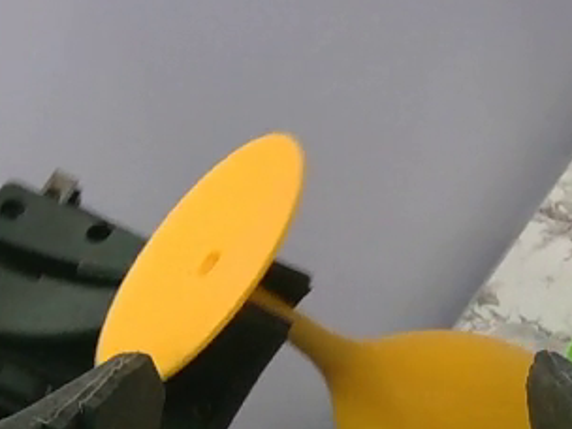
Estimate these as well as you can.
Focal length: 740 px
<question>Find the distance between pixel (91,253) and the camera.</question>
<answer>9.3 in</answer>
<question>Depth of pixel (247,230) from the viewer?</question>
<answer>6.8 in</answer>
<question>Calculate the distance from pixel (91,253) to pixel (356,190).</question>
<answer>23.0 in</answer>
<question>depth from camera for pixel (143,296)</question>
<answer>7.8 in</answer>
